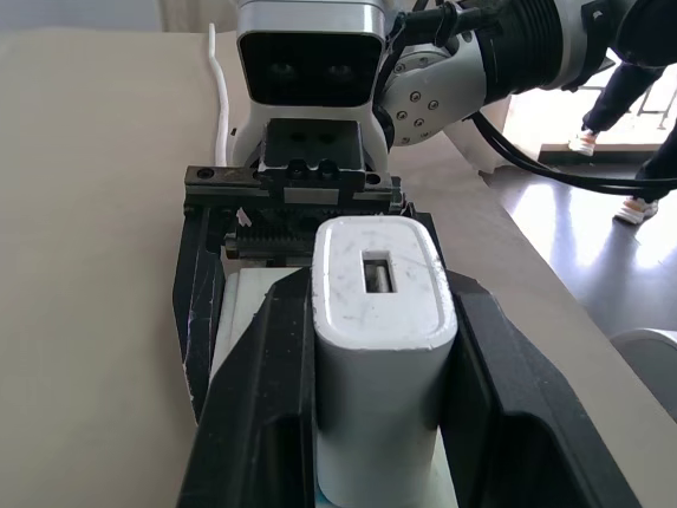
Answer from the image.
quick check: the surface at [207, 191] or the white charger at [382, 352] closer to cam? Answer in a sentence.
It looks like the white charger at [382, 352] is nearer.

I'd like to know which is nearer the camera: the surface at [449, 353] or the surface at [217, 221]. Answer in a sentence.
The surface at [449, 353] is closest.

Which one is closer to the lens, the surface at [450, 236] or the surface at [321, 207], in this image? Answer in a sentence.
I'd say the surface at [321, 207].

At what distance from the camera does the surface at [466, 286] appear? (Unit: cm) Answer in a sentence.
It's about 8.6 centimeters away.

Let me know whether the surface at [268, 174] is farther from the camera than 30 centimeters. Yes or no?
no

